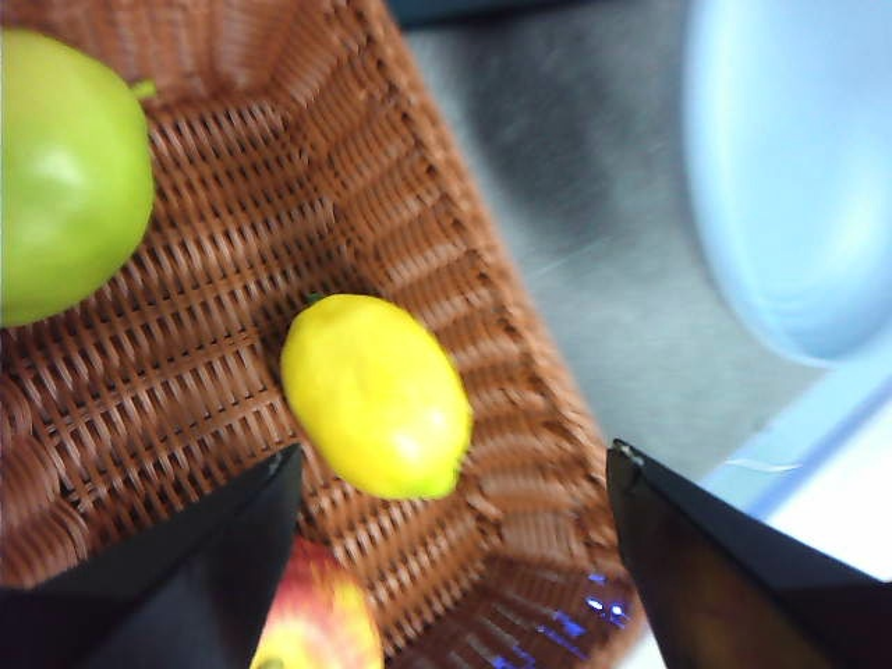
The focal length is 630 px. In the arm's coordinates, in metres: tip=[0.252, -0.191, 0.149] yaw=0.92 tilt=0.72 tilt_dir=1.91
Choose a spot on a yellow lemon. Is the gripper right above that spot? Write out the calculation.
Yellow lemon: pixel (378, 395)
Where the gripper would land: (348, 470)
Error right in the image ≈ 0.006 m
Error up in the image ≈ 0.023 m
Image right, in the arm's axes = (cos(yaw), sin(yaw)) = (cos(0.92), sin(0.92)) = (0.606, 0.796)
Image up, in the arm's axes = (-sin(yaw), cos(yaw)) = (-0.796, 0.606)
Move = error right × image right + error up × image up = 0.006 × (0.606, 0.796) + 0.023 × (-0.796, 0.606) = (-0.015, 0.019) m
New position = tip + move = (0.252, -0.191) + (-0.015, 0.019) = (0.237, -0.172) m
Distance to move = √((-0.015)² + 0.019²) = 0.024 m
Lined up (within 0.02 m)? 0.024 ≥ 0.02, so no
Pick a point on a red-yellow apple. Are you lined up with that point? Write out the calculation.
Red-yellow apple: pixel (322, 613)
Where the gripper would land: (348, 470)
Error right in the image ≈ -0.011 m
Error up in the image ≈ -0.038 m
Image right, in the arm's axes = (cos(yaw), sin(yaw)) = (cos(0.92), sin(0.92)) = (0.606, 0.796)
Image up, in the arm's axes = (-sin(yaw), cos(yaw)) = (-0.796, 0.606)
Move = error right × image right + error up × image up = -0.011 × (0.606, 0.796) + (-0.038) × (-0.796, 0.606) = (0.024, -0.032) m
New position = tip + move = (0.252, -0.191) + (0.024, -0.032) = (0.276, -0.223) m
Distance to move = √(0.024² + (-0.032)²) = 0.040 m
Lined up (within 0.02 m)? 0.040 ≥ 0.02, so no
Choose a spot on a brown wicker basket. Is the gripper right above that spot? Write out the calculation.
Brown wicker basket: pixel (225, 209)
Where the gripper would land: (348, 470)
Error right in the image ≈ -0.040 m
Error up in the image ≈ 0.099 m
Image right, in the arm's axes = (cos(yaw), sin(yaw)) = (cos(0.92), sin(0.92)) = (0.606, 0.796)
Image up, in the arm's axes = (-sin(yaw), cos(yaw)) = (-0.796, 0.606)
Move = error right × image right + error up × image up = -0.040 × (0.606, 0.796) + 0.099 × (-0.796, 0.606) = (-0.103, 0.028) m
New position = tip + move = (0.252, -0.191) + (-0.103, 0.028) = (0.149, -0.163) m
Distance to move = √((-0.103)² + 0.028²) = 0.107 m
Lined up (within 0.02 m)? 0.107 ≥ 0.02, so no
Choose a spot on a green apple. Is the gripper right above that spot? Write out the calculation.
Green apple: pixel (63, 173)
Where the gripper would land: (348, 470)
Error right in the image ≈ -0.084 m
Error up in the image ≈ 0.076 m
Image right, in the arm's axes = (cos(yaw), sin(yaw)) = (cos(0.92), sin(0.92)) = (0.606, 0.796)
Image up, in the arm's axes = (-sin(yaw), cos(yaw)) = (-0.796, 0.606)
Move = error right × image right + error up × image up = -0.084 × (0.606, 0.796) + 0.076 × (-0.796, 0.606) = (-0.111, -0.021) m
New position = tip + move = (0.252, -0.191) + (-0.111, -0.021) = (0.141, -0.212) m
Distance to move = √((-0.111)² + (-0.021)²) = 0.113 m
Lined up (within 0.02 m)? 0.113 ≥ 0.02, so no
